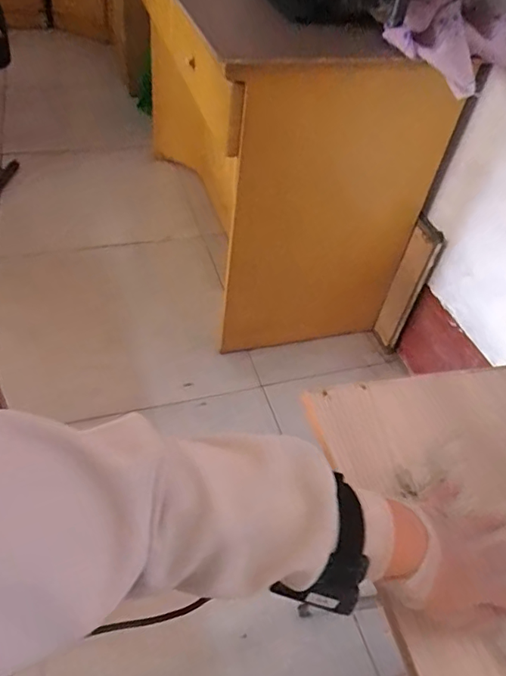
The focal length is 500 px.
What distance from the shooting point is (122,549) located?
0.276 m

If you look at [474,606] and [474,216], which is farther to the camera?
[474,216]

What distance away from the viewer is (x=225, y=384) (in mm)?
1143

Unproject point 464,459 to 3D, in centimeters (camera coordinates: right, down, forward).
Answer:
(21.0, 12.1, 50.6)

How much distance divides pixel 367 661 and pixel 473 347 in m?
0.581

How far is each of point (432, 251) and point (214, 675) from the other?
84.7 cm

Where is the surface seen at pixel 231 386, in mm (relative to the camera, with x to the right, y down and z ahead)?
(-48, 110, 1141)

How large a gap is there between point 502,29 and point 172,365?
2.841 ft

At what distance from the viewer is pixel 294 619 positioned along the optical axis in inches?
32.03

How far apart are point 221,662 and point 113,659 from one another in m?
0.166

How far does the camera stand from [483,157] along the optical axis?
0.867 meters

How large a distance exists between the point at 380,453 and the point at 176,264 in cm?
108.3

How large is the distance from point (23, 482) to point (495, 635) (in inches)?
14.77

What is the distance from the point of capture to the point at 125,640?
78.4cm

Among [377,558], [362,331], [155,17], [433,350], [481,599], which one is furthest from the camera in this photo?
[362,331]

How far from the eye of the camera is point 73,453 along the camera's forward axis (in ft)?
0.909

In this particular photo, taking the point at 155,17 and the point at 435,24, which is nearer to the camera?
the point at 435,24

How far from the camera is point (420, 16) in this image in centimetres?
73.8

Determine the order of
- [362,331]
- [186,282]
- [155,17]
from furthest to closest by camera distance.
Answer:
[186,282], [362,331], [155,17]

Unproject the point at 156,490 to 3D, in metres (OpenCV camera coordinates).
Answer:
(-0.056, 0.088, 0.292)

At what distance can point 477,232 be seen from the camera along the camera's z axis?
0.913 metres

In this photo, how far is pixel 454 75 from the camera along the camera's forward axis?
72.7 centimetres

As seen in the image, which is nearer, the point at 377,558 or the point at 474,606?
the point at 377,558
